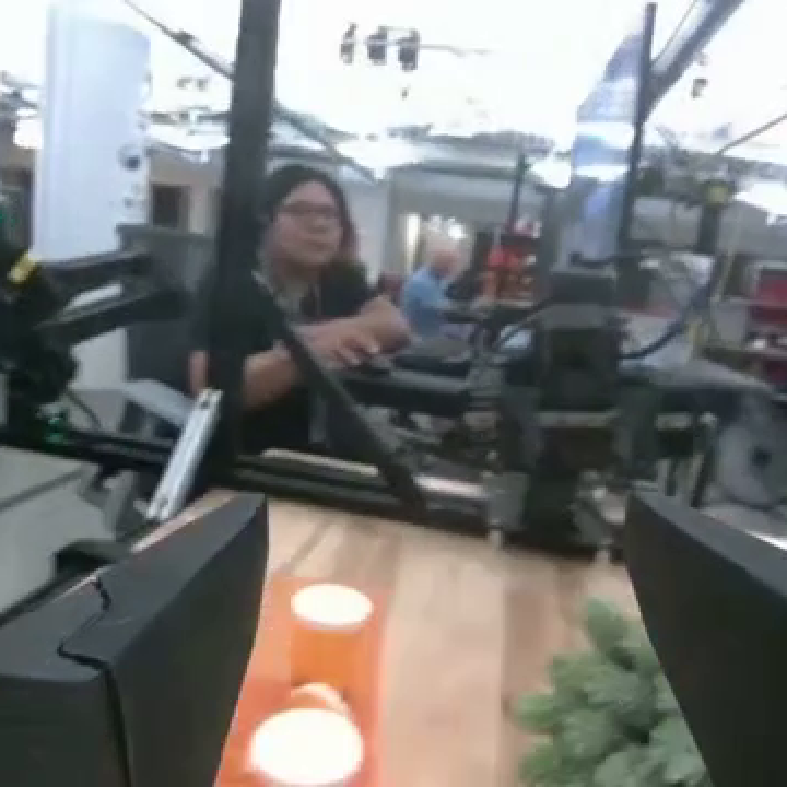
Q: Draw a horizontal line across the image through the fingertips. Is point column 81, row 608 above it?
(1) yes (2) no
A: 2
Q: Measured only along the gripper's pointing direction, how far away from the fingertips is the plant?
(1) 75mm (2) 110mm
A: 2
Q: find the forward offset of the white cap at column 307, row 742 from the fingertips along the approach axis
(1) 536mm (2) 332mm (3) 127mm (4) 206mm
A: 3
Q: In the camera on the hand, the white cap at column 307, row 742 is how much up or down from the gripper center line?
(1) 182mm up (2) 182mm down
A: 2
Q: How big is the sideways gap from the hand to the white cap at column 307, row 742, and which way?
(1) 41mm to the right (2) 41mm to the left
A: 2
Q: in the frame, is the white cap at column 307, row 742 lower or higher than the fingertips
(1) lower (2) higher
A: 1
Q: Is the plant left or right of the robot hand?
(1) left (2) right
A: 2
